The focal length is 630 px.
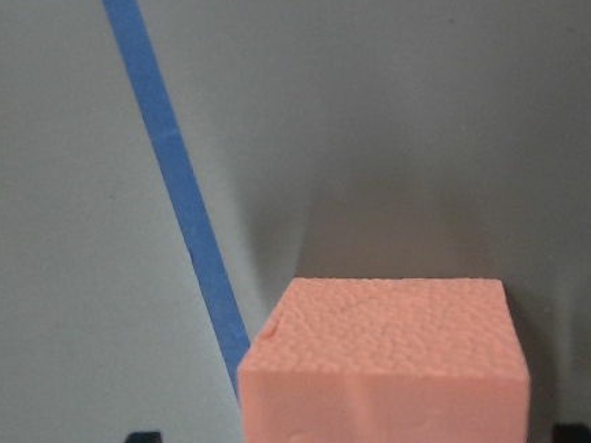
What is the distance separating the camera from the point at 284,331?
145 millimetres

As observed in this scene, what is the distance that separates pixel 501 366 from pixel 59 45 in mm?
142

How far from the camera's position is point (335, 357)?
0.429 feet

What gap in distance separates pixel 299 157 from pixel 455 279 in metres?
0.054

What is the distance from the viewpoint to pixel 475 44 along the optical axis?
155 mm

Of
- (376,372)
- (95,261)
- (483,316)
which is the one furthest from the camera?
(95,261)

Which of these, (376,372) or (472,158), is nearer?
(376,372)

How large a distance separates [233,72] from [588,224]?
0.330 ft

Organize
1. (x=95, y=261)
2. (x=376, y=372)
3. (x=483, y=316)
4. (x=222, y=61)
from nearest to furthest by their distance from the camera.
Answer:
(x=376, y=372) < (x=483, y=316) < (x=222, y=61) < (x=95, y=261)

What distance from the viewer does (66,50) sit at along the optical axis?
177mm

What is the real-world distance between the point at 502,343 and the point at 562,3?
82mm

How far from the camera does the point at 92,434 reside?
0.685ft

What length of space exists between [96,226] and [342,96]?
8.2cm

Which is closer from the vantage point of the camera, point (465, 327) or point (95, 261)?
point (465, 327)

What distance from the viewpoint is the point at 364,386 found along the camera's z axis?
12.4 centimetres

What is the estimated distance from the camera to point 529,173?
0.526ft

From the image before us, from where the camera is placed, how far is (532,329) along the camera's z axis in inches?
6.70

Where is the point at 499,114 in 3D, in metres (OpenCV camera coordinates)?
(0.052, -0.027, 0.158)

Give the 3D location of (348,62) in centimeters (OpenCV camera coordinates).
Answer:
(1.4, -4.1, 16.2)

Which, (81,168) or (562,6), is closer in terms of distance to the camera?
(562,6)

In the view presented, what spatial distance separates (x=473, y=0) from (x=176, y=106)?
83 mm

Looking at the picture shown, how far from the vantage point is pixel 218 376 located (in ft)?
0.635

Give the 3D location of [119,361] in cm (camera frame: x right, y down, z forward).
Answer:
(-5.4, 4.3, 19.9)
